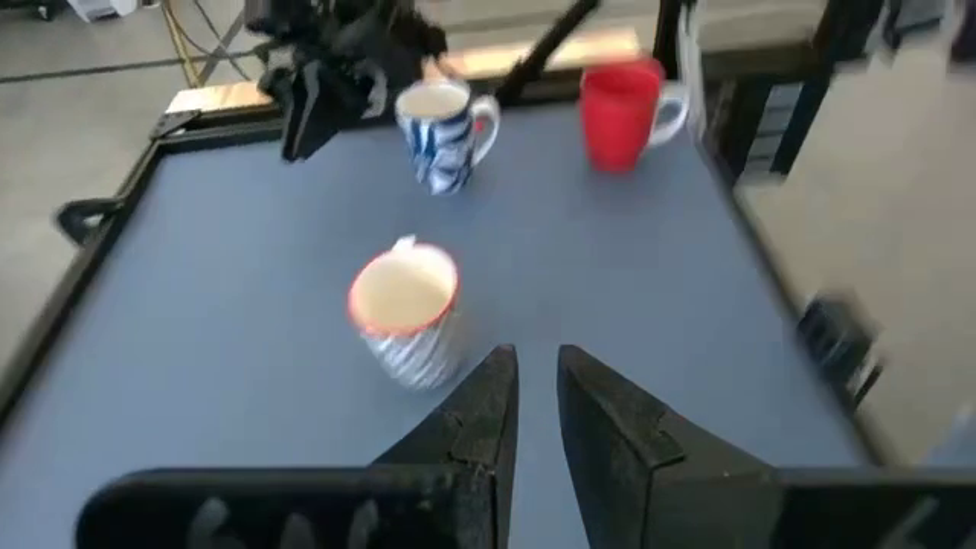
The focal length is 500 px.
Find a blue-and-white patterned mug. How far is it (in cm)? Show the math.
Location: (438, 109)
Edge pixels: (436, 81), (469, 176)
Size in the image = sqrt((469 - 436)^2 + (176 - 81)^2) = 101 px
True size ≈ 11.3 cm
Depth = focal length * true size / size in the image = 500 * 11.3 / 101 = 55.9 cm
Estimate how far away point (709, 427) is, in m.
0.39
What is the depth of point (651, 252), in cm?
51.5
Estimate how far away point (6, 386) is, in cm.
46.9
